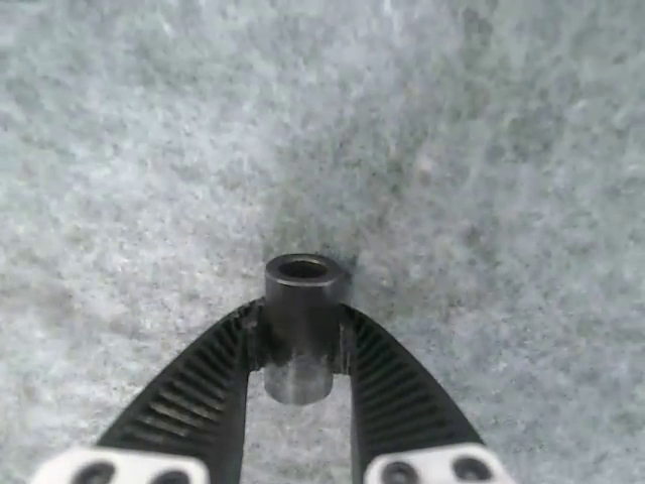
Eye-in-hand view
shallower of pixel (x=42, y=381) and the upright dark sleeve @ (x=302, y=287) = upright dark sleeve @ (x=302, y=287)
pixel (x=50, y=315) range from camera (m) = 0.127
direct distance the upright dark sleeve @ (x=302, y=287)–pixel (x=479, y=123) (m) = 0.056
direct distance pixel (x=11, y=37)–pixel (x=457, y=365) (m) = 0.139
